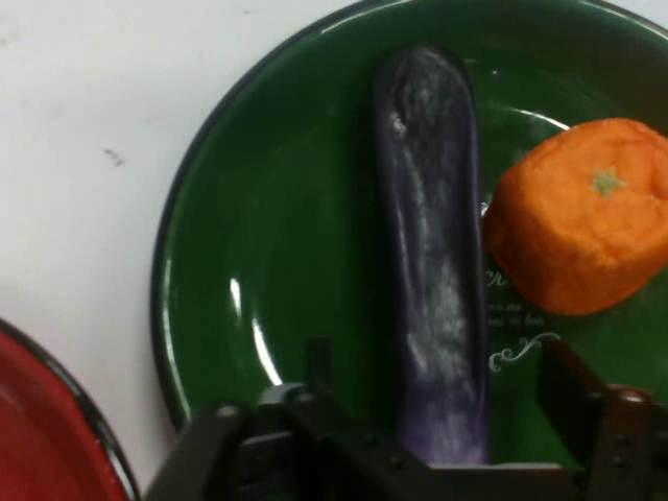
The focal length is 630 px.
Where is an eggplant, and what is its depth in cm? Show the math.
Pixel: (433, 262)
Opposite edges: (393, 258), (482, 252)
Apparent size = sqrt((482 - 393)^2 + (258 - 252)^2) = 89 px
Physical size: about 3.0 cm
Depth = focal length * physical size / apparent size = 630 * 3.0 / 89 = 21.2 cm
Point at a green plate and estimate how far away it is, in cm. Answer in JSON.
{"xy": [282, 240], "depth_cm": 24.7}
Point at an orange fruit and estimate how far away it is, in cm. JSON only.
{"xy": [578, 213], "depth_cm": 20.0}
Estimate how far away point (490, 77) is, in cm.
25.7
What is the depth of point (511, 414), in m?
0.228
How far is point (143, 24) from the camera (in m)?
0.284
